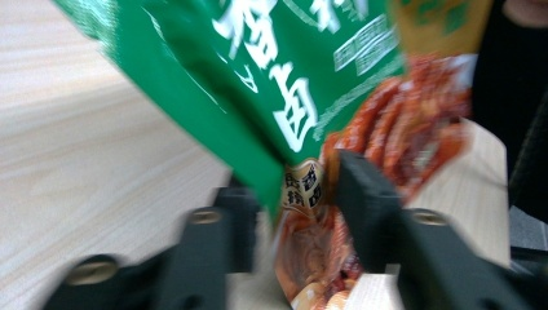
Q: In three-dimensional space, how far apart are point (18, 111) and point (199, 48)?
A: 16.4 centimetres
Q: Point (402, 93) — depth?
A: 11.7 centimetres
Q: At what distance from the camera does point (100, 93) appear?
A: 19.5 centimetres
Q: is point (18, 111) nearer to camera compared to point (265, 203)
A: no
